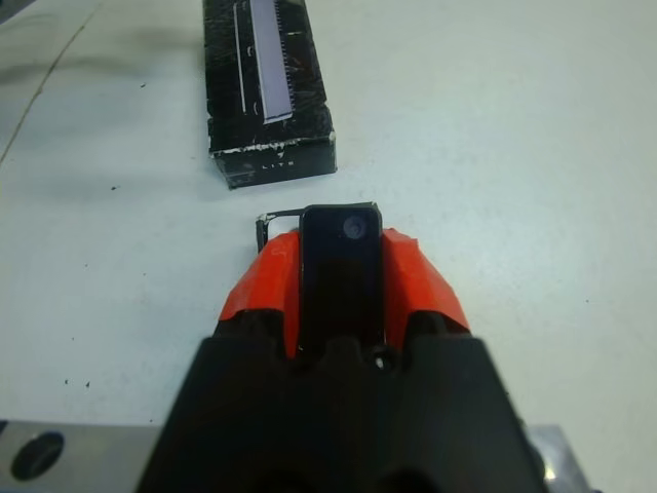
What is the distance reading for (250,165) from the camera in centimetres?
13.9

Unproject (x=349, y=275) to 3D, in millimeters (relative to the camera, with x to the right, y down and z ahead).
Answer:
(4, 4, 109)

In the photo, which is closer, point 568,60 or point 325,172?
point 325,172

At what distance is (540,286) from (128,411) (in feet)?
0.598

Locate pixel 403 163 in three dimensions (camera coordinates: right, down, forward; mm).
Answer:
(34, -53, 159)

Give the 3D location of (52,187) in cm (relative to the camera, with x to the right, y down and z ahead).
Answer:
(-14.6, -4.0, 15.4)

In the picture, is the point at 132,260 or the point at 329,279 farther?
the point at 132,260

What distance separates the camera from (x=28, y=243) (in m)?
0.144

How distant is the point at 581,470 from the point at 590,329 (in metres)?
0.056

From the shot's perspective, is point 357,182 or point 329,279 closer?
point 329,279

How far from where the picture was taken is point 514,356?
0.128 meters

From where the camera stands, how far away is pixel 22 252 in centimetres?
14.3

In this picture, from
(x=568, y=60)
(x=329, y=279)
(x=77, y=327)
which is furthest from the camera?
(x=568, y=60)

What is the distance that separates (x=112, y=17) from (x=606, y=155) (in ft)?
1.032

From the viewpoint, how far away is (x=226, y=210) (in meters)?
0.150

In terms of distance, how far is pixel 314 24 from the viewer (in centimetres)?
19.3

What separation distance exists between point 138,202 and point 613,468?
0.236 m

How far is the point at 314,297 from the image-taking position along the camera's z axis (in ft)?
0.359

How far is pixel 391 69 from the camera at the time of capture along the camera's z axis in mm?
180

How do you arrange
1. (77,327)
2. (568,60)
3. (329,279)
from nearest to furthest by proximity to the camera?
(329,279)
(77,327)
(568,60)

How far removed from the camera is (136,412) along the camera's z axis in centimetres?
12.1

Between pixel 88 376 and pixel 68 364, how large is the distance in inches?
0.44

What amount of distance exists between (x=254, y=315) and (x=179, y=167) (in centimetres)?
12.1
